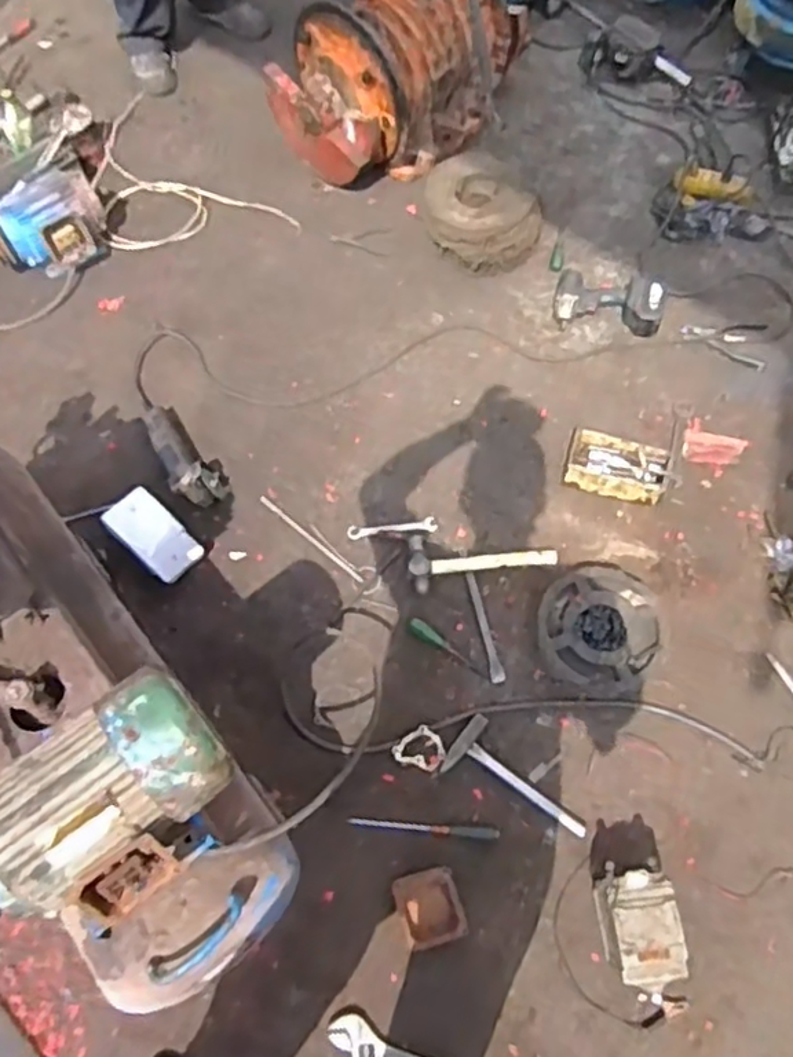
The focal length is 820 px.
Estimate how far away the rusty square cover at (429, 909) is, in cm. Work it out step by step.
Edges: (415, 872), (440, 945)
True size parallel to the image plane ≈ 12.9 cm
Apparent size = √((440 - 415)² + (945 - 872)²) = 77 px
Depth = focal length × true size / apparent size = 820 × 12.9 / 77 = 137.4 cm
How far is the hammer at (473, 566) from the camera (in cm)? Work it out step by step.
Edges: (409, 548), (557, 564)
True size parallel to the image plane ≈ 29.4 cm
Apparent size = √((557 - 409)² + (564 - 548)²) = 149 px
Depth = focal length × true size / apparent size = 820 × 29.4 / 149 = 161.8 cm
